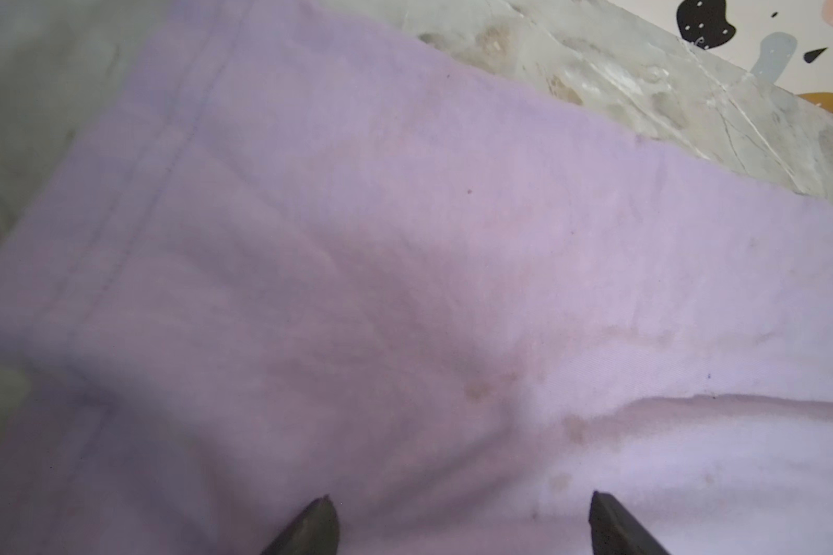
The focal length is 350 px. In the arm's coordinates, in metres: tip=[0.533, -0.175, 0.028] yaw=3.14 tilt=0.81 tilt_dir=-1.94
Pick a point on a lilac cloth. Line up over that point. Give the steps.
Lilac cloth: pixel (351, 275)
Where the gripper would land: (440, 510)
Gap right in the image ≈ -0.032 m
Gap up in the image ≈ 0.067 m
Image right, in the arm's axes = (cos(yaw), sin(yaw)) = (cos(3.14), sin(3.14)) = (-1.000, 0.002)
Image up, in the arm's axes = (-sin(yaw), cos(yaw)) = (-0.002, -1.000)
Move = gap right × image right + gap up × image up = -0.032 × (-1.000, 0.002) + 0.067 × (-0.002, -1.000) = (0.032, -0.067) m
Target = tip + move = (0.533, -0.175) + (0.032, -0.067) = (0.565, -0.242) m
Length of the move = √(0.032² + (-0.067)²) = 0.074 m
Already lined up (within 0.02 m)? 0.074 ≥ 0.02, so no
